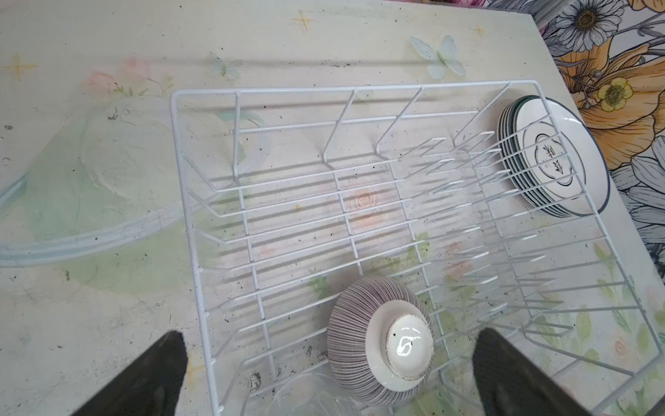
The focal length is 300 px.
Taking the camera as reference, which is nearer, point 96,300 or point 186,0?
point 96,300

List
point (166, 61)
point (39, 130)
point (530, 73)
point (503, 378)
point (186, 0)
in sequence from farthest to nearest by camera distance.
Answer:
point (530, 73) → point (186, 0) → point (166, 61) → point (39, 130) → point (503, 378)

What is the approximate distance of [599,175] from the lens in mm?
501

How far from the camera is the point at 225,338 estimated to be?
297 millimetres

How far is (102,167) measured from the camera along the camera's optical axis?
29.0cm

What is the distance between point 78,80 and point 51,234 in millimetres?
150

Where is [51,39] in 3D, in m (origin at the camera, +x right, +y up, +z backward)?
(-0.296, 0.166, -0.297)

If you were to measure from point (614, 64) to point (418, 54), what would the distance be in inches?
18.13

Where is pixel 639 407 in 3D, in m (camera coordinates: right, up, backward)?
(0.453, -0.272, -0.468)

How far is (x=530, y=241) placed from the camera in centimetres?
47.1

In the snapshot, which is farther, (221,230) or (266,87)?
(266,87)

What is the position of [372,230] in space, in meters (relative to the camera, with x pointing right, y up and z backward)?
(0.049, -0.025, -0.374)

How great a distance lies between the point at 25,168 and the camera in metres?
0.268

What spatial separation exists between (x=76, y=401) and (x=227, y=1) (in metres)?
0.429

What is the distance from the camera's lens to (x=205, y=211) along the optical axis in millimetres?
316

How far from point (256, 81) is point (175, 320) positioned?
26.6 cm

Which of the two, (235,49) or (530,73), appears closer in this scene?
(235,49)

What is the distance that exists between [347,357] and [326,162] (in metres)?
0.206

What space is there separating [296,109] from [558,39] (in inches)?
27.75

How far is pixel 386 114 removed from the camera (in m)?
0.432

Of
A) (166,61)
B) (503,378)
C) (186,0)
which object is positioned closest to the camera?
(503,378)

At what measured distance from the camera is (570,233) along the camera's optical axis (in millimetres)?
510

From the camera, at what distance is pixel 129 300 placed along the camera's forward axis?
276 mm
